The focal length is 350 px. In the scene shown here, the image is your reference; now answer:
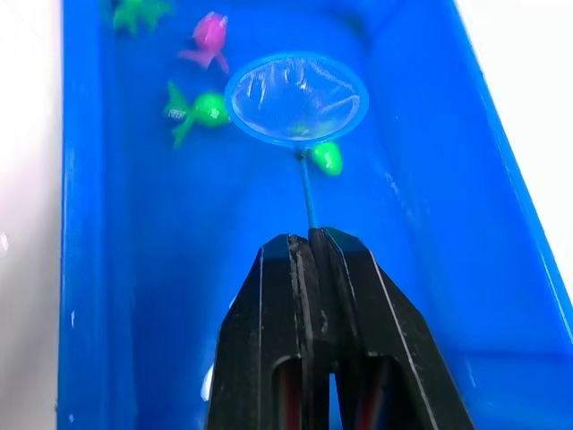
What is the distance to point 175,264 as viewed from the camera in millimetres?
163

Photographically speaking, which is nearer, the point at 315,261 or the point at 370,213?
the point at 315,261

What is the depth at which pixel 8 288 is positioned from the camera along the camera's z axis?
14.6 cm

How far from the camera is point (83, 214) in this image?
0.10 m

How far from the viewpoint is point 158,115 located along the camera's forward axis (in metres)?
0.18

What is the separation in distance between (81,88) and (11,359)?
0.11 meters

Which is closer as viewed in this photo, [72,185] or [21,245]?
[72,185]

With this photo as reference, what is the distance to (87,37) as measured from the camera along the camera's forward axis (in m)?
0.12

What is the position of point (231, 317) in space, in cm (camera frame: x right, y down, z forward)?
(-1.0, 1.9, 6.2)

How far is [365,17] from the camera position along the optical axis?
0.789ft

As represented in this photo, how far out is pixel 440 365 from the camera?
57 mm

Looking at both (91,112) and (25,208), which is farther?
(25,208)

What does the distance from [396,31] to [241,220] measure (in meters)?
0.16

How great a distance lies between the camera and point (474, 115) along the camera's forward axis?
176 millimetres

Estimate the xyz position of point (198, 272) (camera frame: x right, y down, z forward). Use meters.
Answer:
(-0.041, 0.028, 0.164)

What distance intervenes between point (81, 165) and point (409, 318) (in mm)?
99

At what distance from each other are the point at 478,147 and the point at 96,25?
0.578ft
